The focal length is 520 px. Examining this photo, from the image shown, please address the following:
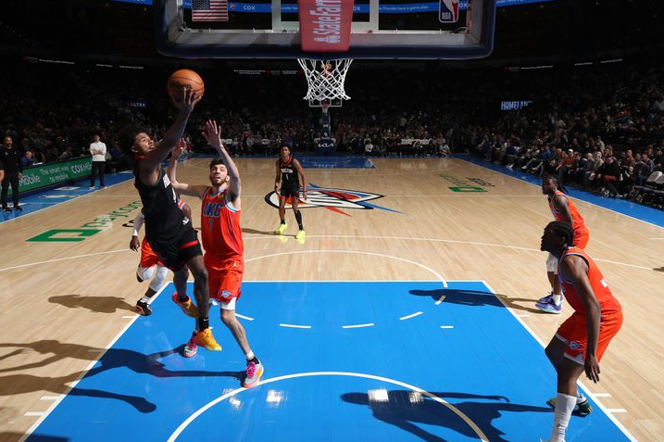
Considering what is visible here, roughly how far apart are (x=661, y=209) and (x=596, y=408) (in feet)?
32.8

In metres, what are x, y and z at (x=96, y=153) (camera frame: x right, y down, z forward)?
(-6.60, -1.89, 14.47)

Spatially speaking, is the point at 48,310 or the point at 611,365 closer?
the point at 611,365

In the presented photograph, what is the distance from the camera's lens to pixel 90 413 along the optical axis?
12.3 feet

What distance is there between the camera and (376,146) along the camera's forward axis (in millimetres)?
27191

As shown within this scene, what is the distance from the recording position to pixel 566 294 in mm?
3317

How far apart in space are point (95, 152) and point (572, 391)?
1420 cm

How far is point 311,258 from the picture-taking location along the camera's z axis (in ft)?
25.9

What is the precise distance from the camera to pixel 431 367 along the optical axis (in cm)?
446

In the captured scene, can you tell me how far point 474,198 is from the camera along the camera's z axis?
13535mm

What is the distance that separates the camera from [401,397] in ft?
13.0

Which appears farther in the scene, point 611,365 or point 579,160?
point 579,160

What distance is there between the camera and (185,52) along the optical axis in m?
6.05

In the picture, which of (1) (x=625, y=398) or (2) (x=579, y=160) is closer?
(1) (x=625, y=398)

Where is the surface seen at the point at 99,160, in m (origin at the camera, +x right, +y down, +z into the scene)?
(-6.59, -1.70, 14.62)

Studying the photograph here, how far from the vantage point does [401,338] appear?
5025 millimetres

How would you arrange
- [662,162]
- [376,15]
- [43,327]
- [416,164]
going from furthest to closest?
[416,164] → [662,162] → [376,15] → [43,327]

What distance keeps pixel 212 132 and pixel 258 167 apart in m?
17.1

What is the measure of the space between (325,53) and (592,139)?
49.1 ft

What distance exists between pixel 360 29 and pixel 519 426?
480 cm

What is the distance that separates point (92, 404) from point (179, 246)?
1.34 m

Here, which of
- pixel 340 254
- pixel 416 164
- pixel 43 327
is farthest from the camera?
pixel 416 164

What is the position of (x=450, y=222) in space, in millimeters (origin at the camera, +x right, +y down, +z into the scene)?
(2422, 39, 10563)
